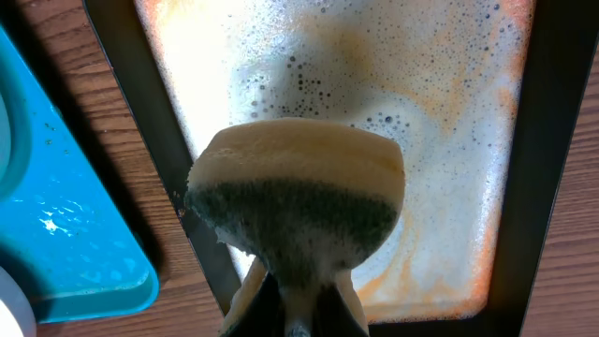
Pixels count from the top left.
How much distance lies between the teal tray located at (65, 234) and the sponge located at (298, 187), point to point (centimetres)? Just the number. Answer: 23.8
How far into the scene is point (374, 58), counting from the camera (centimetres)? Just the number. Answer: 14.7
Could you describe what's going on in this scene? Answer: A two-tone object that looks like a sponge, pale on one part and dark green on the other, is held over a dark-rimmed tray. The tray's pale inside has orange-brown stains and a scattering of small dark spots. Part of a blue tray shows at the left, and everything rests on a wooden-looking surface.
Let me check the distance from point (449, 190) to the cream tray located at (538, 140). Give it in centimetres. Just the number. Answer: 5.1
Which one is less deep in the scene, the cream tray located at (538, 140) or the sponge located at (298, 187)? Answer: sponge
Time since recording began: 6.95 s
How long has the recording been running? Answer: 6.95 s
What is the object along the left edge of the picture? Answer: It is a bright blue tray with rounded corners, only partly in view.
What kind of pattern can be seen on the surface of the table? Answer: The table has a brown wood-grain pattern.
